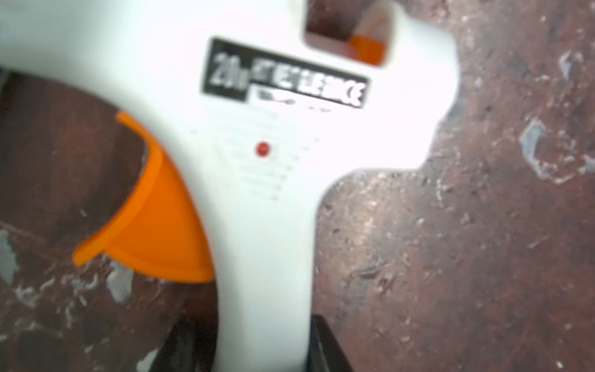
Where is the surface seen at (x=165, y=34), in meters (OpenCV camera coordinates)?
(-0.022, -0.024, 0.053)

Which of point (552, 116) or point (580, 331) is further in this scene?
point (580, 331)

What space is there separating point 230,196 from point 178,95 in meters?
0.020

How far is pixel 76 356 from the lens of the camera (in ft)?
0.313

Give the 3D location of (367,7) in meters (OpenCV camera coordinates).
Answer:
(0.017, -0.040, 0.082)

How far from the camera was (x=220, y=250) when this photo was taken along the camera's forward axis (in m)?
0.069

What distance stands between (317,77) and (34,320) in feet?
0.316

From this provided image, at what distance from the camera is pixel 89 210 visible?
0.273 ft

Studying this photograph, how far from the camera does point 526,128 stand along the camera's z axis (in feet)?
0.330

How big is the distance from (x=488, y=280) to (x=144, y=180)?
0.101 m

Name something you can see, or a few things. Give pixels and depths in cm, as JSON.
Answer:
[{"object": "white glue gun", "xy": [181, 44], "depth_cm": 5.4}]

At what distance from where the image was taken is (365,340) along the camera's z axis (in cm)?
11.2

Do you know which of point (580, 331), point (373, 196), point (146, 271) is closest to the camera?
point (146, 271)

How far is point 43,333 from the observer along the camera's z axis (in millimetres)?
91

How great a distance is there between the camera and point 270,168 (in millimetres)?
65

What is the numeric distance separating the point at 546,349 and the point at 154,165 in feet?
0.428

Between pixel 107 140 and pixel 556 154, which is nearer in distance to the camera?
pixel 107 140

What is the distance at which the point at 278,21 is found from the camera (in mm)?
57
